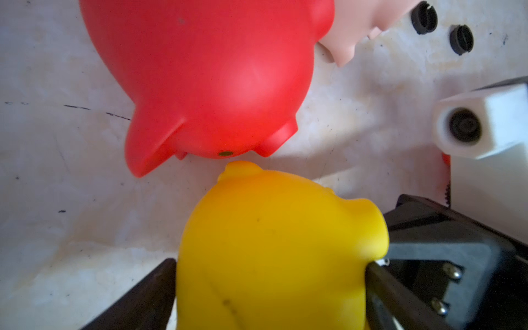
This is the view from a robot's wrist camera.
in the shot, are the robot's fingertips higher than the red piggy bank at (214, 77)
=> no
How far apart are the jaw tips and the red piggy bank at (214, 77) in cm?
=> 8.6 cm
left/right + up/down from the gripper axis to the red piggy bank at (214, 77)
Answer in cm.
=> left 1.9 cm, up 8.4 cm
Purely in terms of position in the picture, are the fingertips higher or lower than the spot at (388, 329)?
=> higher
